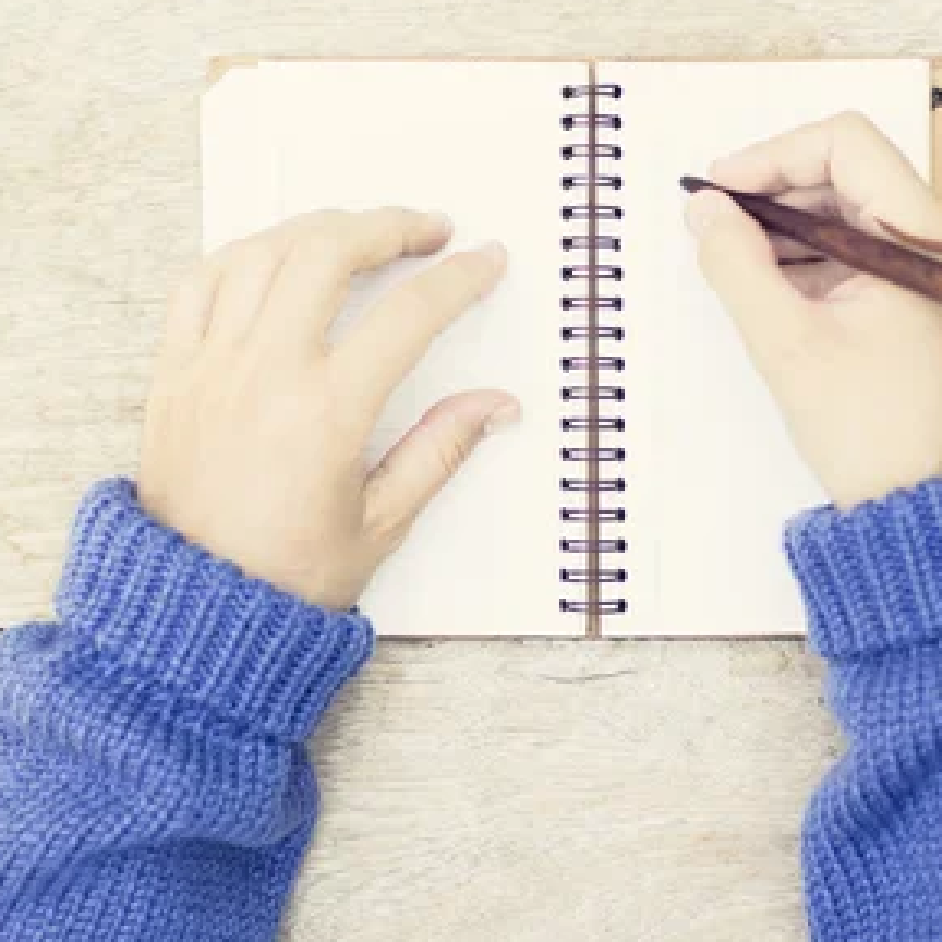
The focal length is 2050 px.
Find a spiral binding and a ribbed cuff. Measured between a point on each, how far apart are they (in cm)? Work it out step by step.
Spiral binding: pixel (593, 358), depth ≈ 66.2 cm
Ribbed cuff: pixel (204, 619), depth ≈ 60.5 cm
Difference in the image plane ≈ 13.9 cm
Depth difference = 66.2 - 60.5 = 5.7 cm
Straight-line distance = √(difference in the image plane² + depth difference²) = √(13.9² + 5.7²) = 15.0 cm
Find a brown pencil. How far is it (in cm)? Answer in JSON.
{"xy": [897, 260], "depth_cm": 62.4}
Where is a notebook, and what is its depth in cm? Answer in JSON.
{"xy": [570, 315], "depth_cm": 66.3}
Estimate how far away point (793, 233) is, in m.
0.637
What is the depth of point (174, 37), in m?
0.667
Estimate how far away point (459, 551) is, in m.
0.659
